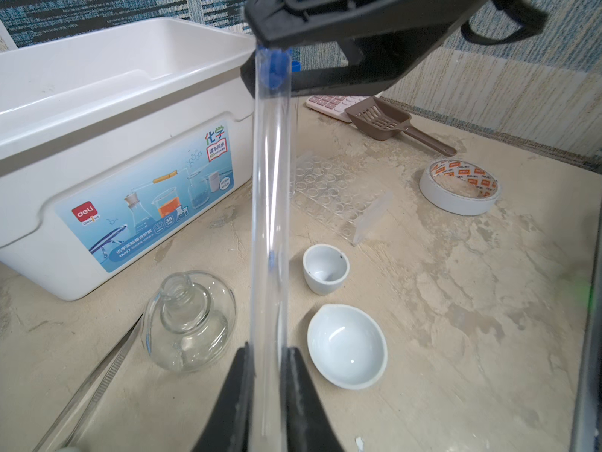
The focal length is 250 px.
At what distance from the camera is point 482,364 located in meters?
0.247

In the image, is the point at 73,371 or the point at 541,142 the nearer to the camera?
the point at 73,371

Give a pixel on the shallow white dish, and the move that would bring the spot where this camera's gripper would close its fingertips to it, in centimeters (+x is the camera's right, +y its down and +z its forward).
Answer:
(347, 347), offset (5.2, 5.2, 13.9)

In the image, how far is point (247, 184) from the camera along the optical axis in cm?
38.2

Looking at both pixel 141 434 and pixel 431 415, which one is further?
pixel 431 415

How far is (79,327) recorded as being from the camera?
0.755 ft

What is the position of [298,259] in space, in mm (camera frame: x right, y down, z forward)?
(-6, 37, 301)

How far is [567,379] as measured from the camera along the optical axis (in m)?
0.246

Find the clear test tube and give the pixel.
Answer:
[270, 196]

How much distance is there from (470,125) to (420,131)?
17.0 centimetres

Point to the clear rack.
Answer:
(337, 196)

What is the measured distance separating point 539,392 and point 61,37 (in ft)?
2.479

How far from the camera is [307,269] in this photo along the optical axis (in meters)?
0.250

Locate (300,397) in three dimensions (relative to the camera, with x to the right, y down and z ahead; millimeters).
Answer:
(-1, 43, 70)

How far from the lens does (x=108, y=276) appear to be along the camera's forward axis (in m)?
0.254

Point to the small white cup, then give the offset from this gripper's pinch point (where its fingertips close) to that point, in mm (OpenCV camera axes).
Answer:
(325, 268), offset (37, -6, 186)

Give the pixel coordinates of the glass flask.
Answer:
(189, 321)

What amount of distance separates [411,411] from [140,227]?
29.5 centimetres

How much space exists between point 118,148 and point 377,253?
11.23 inches

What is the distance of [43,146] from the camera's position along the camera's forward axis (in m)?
0.151

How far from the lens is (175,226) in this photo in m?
0.297

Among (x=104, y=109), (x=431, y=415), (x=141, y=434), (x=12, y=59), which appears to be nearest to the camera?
(x=104, y=109)
